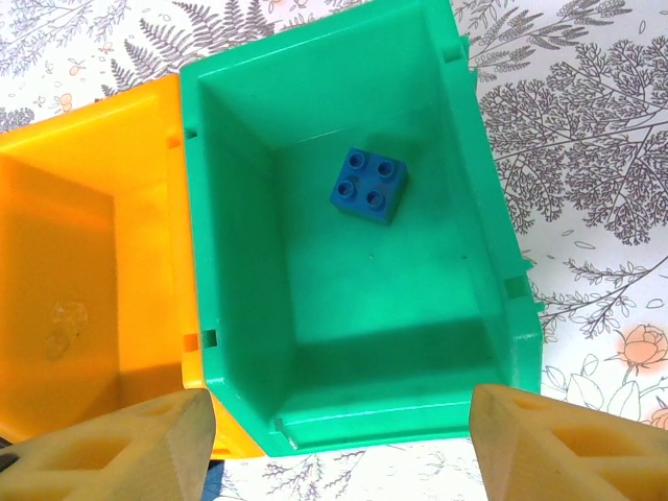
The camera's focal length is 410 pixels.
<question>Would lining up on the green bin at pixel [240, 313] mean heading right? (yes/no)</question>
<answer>No</answer>
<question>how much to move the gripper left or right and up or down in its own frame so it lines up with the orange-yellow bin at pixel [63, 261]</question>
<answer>15.8 centimeters left, 3.2 centimeters down</answer>
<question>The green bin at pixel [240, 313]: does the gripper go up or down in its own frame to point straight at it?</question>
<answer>Down</answer>
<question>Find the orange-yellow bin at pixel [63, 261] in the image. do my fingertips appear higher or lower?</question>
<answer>Lower</answer>
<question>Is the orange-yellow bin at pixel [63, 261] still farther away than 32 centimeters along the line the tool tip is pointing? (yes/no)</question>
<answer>No</answer>
